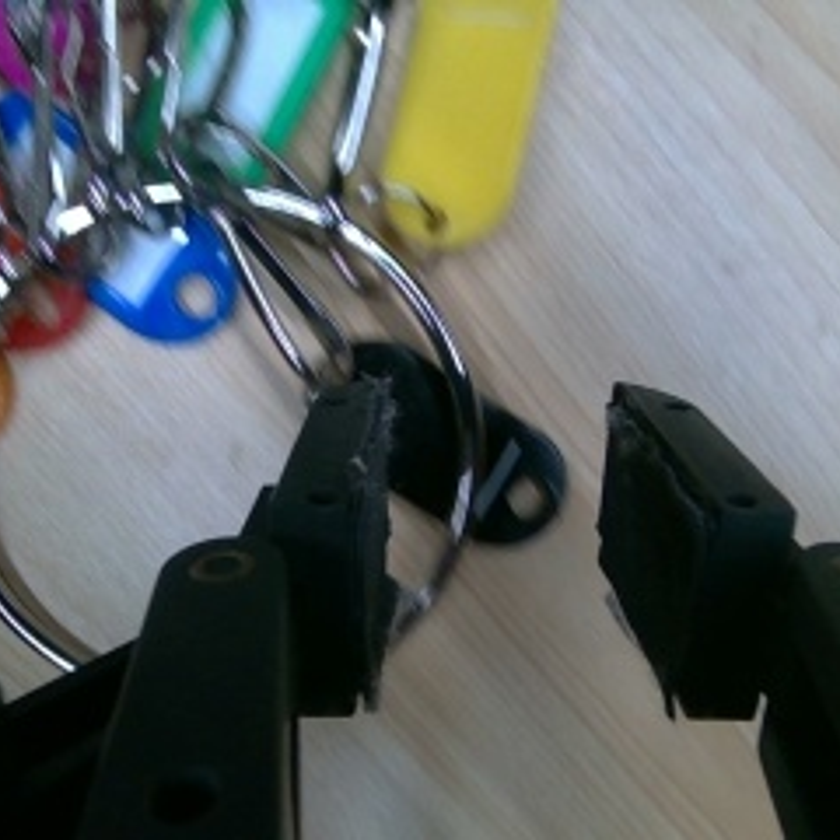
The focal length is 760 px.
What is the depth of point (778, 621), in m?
0.072
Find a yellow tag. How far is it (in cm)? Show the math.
Position in the image: (481, 40)
Edge pixels: (397, 102), (527, 131)
Apparent span = √((527 − 397)² + (131 − 102)²) = 133 px
Physical span ≈ 2.1 cm
Distance = focal length × physical span / apparent span = 760 × 2.1 / 133 = 12.0 cm
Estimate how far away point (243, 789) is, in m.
0.048
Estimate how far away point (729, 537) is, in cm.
7.2
